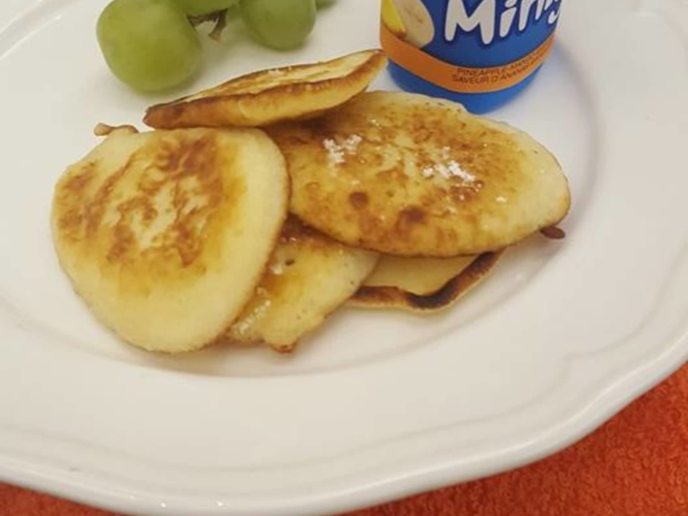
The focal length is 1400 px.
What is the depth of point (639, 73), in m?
0.403
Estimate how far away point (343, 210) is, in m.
0.345
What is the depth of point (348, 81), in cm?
35.2
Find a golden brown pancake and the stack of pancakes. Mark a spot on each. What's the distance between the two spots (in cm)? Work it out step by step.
Golden brown pancake: at (419, 178), depth ~ 35.4 cm
Stack of pancakes: at (295, 207), depth ~ 34.8 cm
Difference in the image plane ~ 3.2 cm
Depth difference = 35.4 - 34.8 = 0.6 cm
Distance = sqrt(difference in the image plane**2 + depth difference**2) = sqrt(3.2**2 + 0.6**2) = 3.3 cm
